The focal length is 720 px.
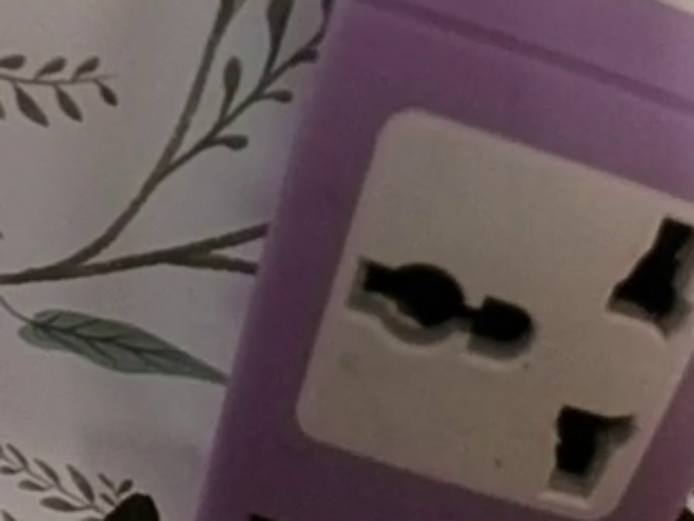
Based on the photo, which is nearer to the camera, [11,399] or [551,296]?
[551,296]

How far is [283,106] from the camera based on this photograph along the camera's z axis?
0.093 m

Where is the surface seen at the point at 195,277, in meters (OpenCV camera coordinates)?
(-0.022, 0.003, 0.102)

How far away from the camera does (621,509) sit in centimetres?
6.5

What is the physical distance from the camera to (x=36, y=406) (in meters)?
0.116

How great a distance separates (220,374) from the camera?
0.348 feet

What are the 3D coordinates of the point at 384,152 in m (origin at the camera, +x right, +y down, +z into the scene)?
(0.003, -0.009, 0.060)

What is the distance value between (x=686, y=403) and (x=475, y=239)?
26 millimetres

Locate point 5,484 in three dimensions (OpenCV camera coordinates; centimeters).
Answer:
(-6.5, 4.4, 12.3)

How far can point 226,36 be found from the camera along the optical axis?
0.301 feet

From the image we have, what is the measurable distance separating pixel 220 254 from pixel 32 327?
0.124 ft

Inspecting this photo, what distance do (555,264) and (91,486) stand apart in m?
0.095

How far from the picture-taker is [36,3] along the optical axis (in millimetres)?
96

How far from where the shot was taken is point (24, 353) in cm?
11.3

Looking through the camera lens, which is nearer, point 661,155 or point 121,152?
point 661,155

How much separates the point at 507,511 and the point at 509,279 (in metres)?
0.024

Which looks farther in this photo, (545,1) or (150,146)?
(150,146)

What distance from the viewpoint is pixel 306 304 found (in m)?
0.065

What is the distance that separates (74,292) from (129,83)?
0.034 m

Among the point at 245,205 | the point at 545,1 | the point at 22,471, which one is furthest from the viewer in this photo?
the point at 22,471

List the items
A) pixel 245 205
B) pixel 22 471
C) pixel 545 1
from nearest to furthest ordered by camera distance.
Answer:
pixel 545 1 → pixel 245 205 → pixel 22 471

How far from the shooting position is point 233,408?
70 mm

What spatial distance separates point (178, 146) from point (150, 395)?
1.57 inches
